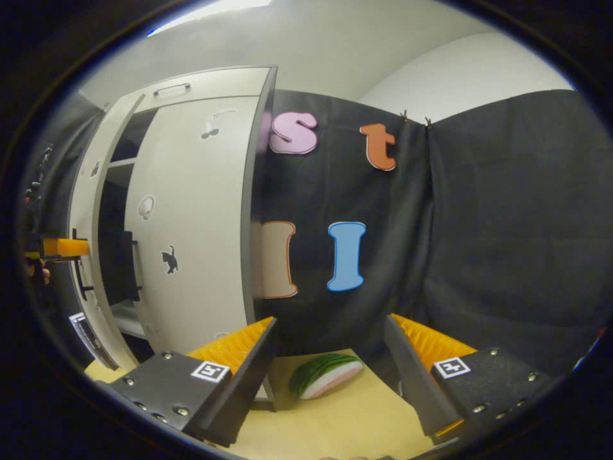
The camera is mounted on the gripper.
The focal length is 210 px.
depth check: the spot at pixel (x=477, y=114) vs the spot at pixel (x=179, y=238), which is farther
a. the spot at pixel (x=477, y=114) b. the spot at pixel (x=179, y=238)
a.
Estimate the real-world distance between the spot at pixel (x=304, y=221) and the spot at pixel (x=281, y=275).
a. 155 mm b. 352 mm c. 234 mm
c.
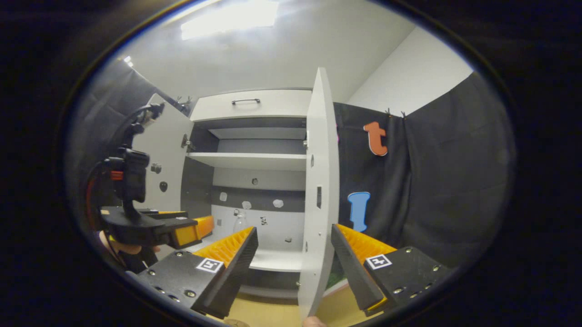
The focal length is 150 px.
depth check: the spot at pixel (x=172, y=197) vs the spot at pixel (x=414, y=168), which is farther
a. the spot at pixel (x=172, y=197) b. the spot at pixel (x=414, y=168)
b.
Estimate the real-world distance between the spot at pixel (x=370, y=226) and the spot at pixel (x=369, y=125).
a. 732 mm b. 364 mm c. 1472 mm
a.
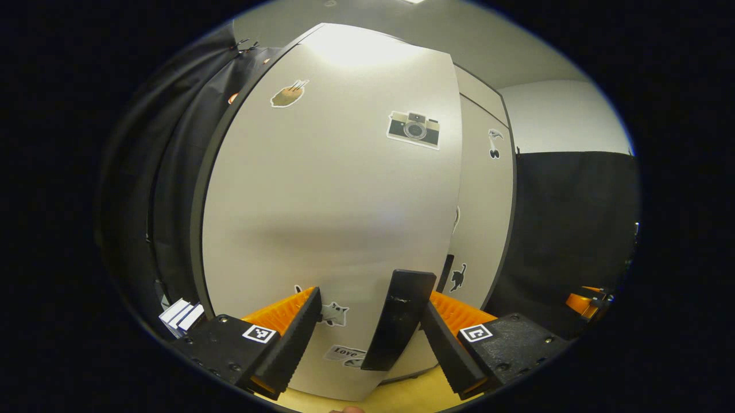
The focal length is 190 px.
Estimate the real-world distance between the spot at pixel (x=309, y=163) and the spot at pixel (x=271, y=288).
a. 120 mm b. 192 mm
a.
